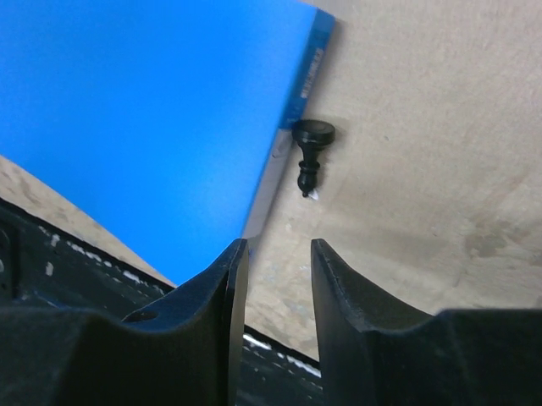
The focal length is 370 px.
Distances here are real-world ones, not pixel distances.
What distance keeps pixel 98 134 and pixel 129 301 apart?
118mm

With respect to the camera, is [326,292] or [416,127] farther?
[416,127]

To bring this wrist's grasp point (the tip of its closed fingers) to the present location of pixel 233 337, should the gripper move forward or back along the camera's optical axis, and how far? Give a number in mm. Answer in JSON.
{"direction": "back", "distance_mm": 52}

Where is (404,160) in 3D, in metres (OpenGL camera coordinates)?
(0.059, 0.019, -0.161)

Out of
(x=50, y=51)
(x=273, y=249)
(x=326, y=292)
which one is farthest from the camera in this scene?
(x=50, y=51)

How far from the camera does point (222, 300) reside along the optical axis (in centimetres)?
8.8

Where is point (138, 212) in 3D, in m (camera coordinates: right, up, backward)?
(-0.079, -0.006, -0.222)

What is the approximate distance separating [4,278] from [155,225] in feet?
0.622

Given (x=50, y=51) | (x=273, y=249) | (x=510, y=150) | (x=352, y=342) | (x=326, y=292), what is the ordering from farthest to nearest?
(x=50, y=51), (x=273, y=249), (x=510, y=150), (x=326, y=292), (x=352, y=342)

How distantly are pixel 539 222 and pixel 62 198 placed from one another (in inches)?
11.33

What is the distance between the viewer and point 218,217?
19.3 cm

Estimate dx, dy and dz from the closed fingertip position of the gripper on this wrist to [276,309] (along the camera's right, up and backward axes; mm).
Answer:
(0, -45, -64)

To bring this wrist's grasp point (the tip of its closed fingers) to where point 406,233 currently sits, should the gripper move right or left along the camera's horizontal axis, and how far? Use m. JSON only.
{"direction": "right", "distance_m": 0.060}

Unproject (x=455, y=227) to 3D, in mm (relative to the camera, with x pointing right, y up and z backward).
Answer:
(82, -11, -160)

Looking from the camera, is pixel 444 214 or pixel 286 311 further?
pixel 286 311

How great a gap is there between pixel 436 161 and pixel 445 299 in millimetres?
66

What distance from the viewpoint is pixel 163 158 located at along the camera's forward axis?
0.660ft

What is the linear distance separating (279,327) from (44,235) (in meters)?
0.197

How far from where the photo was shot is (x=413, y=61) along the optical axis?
14.9cm

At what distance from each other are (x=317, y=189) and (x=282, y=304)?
0.239 feet

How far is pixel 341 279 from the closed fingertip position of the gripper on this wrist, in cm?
5.4

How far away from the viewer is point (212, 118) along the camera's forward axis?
0.179 meters

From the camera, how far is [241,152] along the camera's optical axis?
17.5 centimetres

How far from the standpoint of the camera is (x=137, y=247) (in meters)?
0.229

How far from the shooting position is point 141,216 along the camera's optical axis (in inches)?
8.71

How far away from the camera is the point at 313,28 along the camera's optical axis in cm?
14.5
